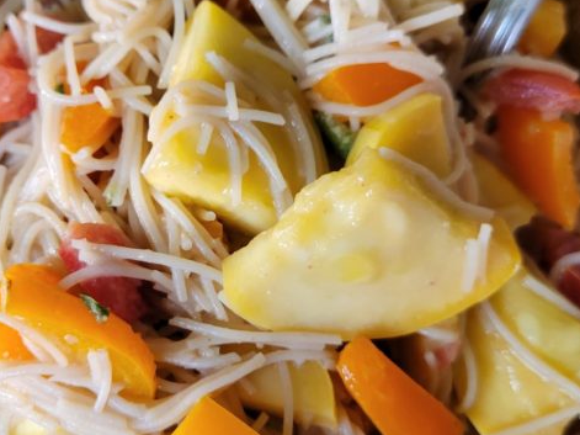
Physically, the yellow squash chunk with skin @ (366, 256) is about 54 millimetres in length.
The width across the yellow squash chunk with skin @ (366, 256) works out to 34 millimetres.
The yellow squash chunk with skin @ (366, 256) is at a depth of 255 millimetres.
